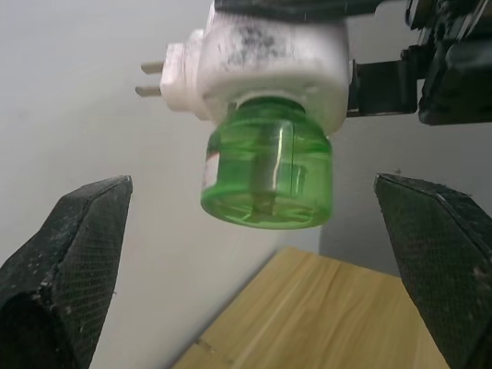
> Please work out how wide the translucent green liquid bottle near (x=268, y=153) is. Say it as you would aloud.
Thirty-six millimetres
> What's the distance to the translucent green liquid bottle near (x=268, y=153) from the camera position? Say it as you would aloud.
One hundred millimetres
